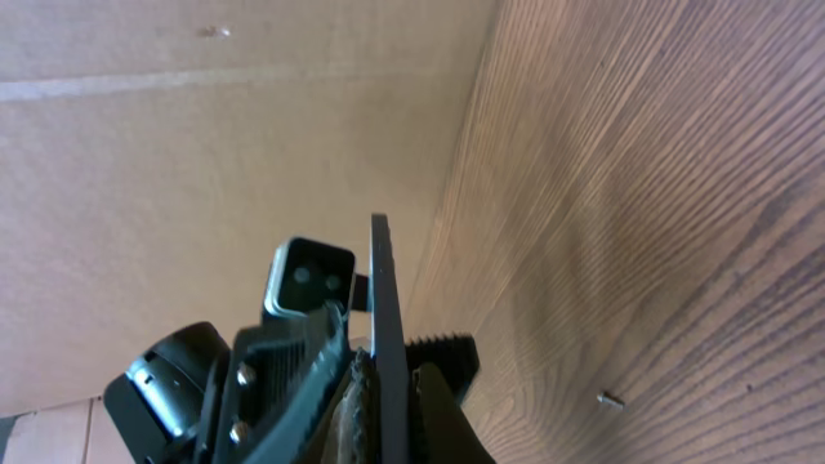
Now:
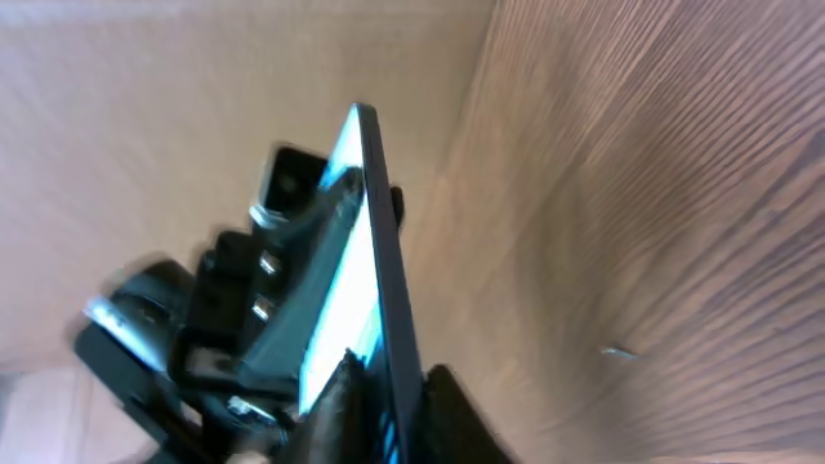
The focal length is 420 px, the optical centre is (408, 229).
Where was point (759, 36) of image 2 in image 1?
[710, 114]
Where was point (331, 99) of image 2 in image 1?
[328, 153]
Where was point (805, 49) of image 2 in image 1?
[748, 130]
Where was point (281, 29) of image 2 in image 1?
[278, 93]
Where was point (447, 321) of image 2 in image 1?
hidden
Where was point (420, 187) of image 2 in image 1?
[419, 229]
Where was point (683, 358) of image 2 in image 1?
[668, 410]
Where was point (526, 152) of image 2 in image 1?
[514, 202]
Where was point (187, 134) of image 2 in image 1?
[190, 189]
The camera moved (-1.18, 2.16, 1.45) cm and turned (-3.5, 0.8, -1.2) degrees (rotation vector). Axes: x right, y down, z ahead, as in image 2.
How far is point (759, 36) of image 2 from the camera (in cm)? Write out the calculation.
In image 1: (710, 114)
Lens distortion: small
Without the rotation = (710, 114) rotated by (3.5, -0.8, 1.2) degrees = (709, 94)
Shift in y = 94 − 36 = 58 px
Pixels from centre = 94 − 229 = -135 px
Depth = (focal length × move down − pixels from centre × move ahead) ÷ shift = (420 × 2.16 − (-135) × 1.45) ÷ 58 = (907.2 − (-195.75)) ÷ 58 = 1102.95 ÷ 58 = 19.0 cm
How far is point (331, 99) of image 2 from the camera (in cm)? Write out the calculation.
In image 1: (328, 153)
Lens distortion: small
Without the rotation = (328, 153) rotated by (3.5, -0.8, 1.2) degrees = (323, 124)
Shift in y = 124 − 99 = 25 px
Pixels from centre = 124 − 229 = -105 px
Depth = (focal length × move down − pixels from centre × move ahead) ÷ shift = (420 × 2.16 − (-105) × 1.45) ÷ 25 = (907.2 − (-152.25)) ÷ 25 = 1059.45 ÷ 25 = 42.4 cm
